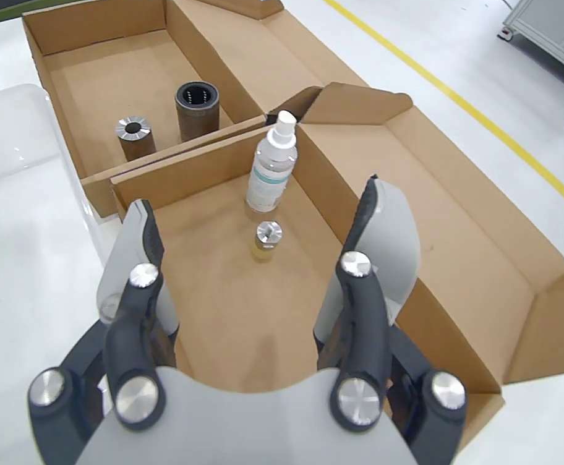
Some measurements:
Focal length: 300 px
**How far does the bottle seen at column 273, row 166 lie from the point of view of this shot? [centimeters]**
Estimated at 27 cm.

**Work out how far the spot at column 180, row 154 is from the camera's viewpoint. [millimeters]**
About 296 mm.

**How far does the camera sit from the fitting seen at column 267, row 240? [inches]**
I'd estimate 11 in.

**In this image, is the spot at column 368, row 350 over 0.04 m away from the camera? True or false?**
true

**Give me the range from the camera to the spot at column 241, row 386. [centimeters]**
Estimated at 28 cm.

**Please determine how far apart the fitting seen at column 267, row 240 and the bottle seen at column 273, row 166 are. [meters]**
They're about 0.07 m apart.

